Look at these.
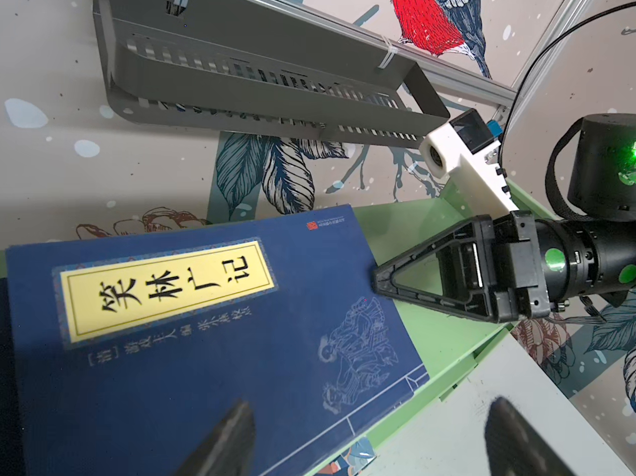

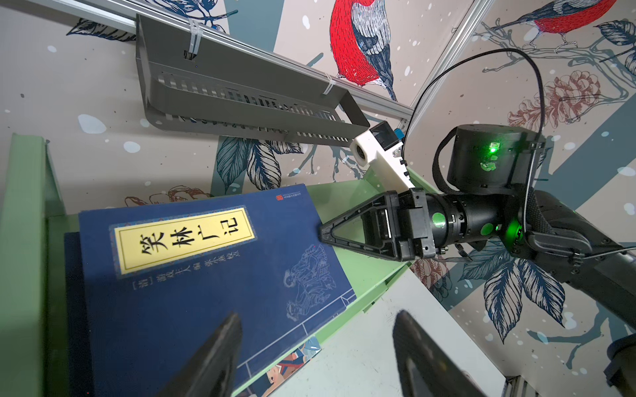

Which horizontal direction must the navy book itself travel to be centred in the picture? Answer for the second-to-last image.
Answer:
right
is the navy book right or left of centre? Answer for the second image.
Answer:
left
